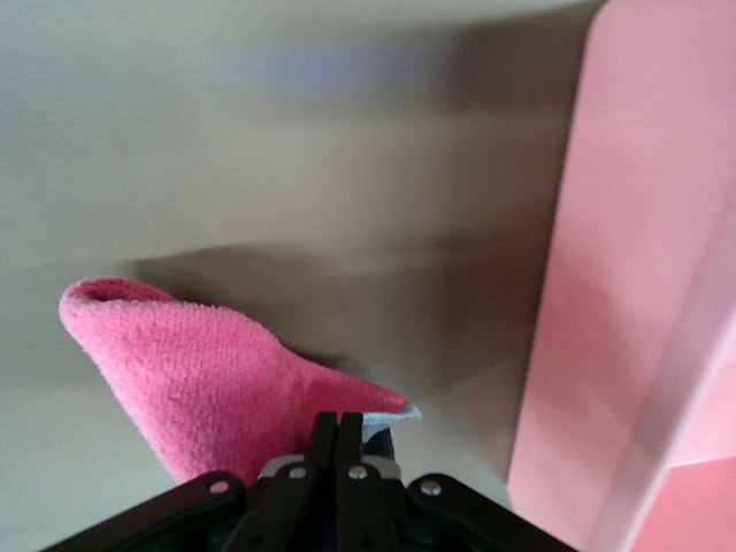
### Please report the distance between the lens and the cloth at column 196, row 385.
That's 0.158 m.

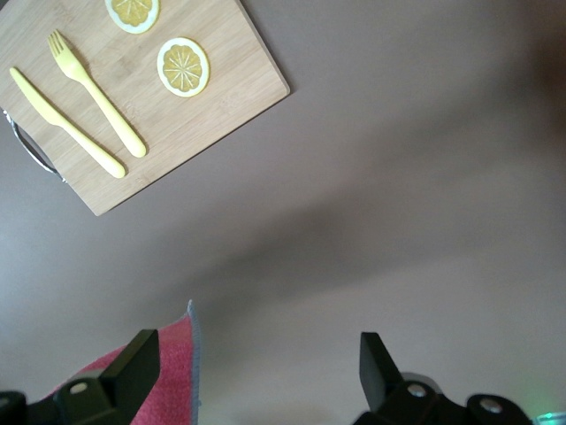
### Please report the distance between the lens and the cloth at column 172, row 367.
That's 0.221 m.

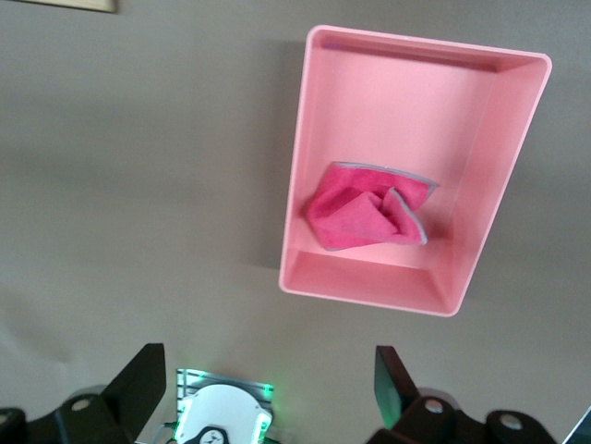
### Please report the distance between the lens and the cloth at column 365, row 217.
That's 0.451 m.

